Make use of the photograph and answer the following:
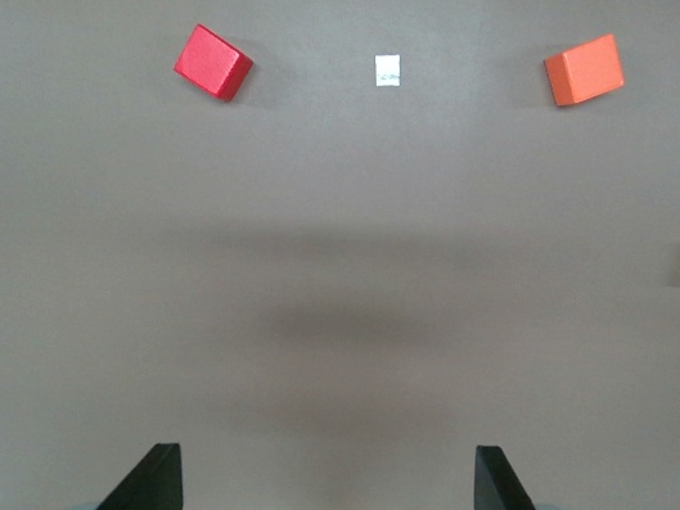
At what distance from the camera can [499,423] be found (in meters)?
0.597

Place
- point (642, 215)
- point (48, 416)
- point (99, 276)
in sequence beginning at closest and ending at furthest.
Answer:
point (642, 215) < point (99, 276) < point (48, 416)

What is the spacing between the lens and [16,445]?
0.637 meters

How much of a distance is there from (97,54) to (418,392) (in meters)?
0.508

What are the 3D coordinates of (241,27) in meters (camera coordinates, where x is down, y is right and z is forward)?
(-0.227, -0.099, 0.507)

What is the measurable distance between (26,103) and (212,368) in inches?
13.66

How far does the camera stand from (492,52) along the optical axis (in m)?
0.500

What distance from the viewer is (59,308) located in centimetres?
58.8

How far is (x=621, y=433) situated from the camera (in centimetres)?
59.4

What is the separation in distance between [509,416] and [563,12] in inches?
17.82

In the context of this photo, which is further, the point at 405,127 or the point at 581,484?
the point at 581,484

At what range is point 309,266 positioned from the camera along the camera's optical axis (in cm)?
56.3

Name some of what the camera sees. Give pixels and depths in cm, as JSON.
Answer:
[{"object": "angle", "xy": [215, 62], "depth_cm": 47.5}]

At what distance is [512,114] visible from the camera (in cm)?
51.4

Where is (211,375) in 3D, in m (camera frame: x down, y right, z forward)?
(0.145, -0.154, 0.600)

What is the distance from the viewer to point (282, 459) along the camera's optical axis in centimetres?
62.5

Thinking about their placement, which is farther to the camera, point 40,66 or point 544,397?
point 544,397

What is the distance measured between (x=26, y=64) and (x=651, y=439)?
0.828m
